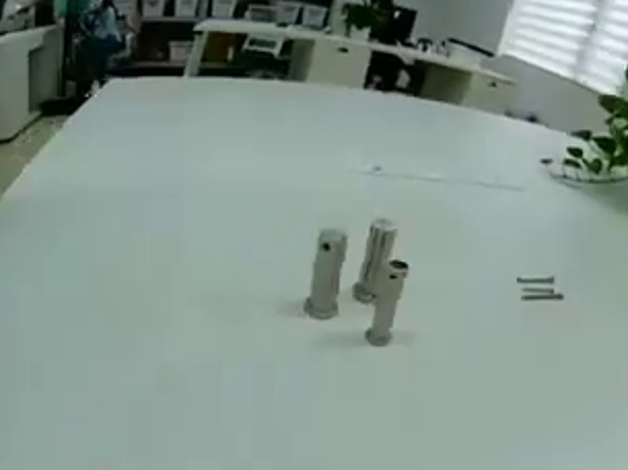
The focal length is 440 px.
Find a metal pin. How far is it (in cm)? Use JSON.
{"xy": [332, 248], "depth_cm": 27.2}
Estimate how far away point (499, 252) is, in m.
0.442
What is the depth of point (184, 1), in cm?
324.2
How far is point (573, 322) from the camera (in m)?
0.373
